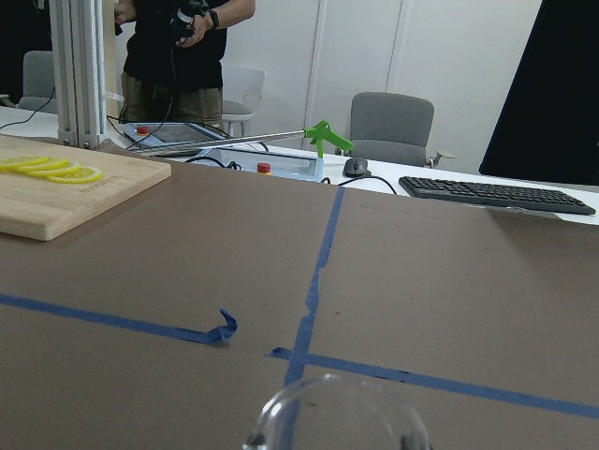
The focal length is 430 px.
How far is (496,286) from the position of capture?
40.4 centimetres

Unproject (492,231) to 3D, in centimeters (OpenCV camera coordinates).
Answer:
(24.1, 1.0, 54.2)

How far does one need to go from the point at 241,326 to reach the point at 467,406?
15.2 centimetres

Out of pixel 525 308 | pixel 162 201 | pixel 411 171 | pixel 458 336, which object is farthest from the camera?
pixel 411 171

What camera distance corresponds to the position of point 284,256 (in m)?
0.411

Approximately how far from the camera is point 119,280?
33.7cm

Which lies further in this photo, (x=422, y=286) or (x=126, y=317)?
(x=422, y=286)

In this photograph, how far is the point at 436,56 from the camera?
91.28 inches

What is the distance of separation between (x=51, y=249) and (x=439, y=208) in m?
0.470

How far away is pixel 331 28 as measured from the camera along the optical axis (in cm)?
233.1

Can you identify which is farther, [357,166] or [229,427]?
[357,166]

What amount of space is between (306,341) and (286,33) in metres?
2.360

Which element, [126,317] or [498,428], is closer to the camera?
[498,428]

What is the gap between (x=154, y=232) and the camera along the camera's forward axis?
0.426 m

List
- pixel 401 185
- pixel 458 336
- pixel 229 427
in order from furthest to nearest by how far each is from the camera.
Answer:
pixel 401 185
pixel 458 336
pixel 229 427

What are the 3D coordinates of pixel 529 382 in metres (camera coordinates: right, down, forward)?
(0.149, 0.104, 0.281)

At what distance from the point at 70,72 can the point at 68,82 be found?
14 mm

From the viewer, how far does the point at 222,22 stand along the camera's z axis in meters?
1.578

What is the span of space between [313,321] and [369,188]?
74.1cm

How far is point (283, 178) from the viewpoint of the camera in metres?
0.652

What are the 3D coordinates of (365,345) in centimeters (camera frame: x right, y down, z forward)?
(4.5, 8.4, 29.8)

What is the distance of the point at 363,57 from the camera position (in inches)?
93.08

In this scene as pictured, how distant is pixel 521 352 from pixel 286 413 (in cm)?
18.5
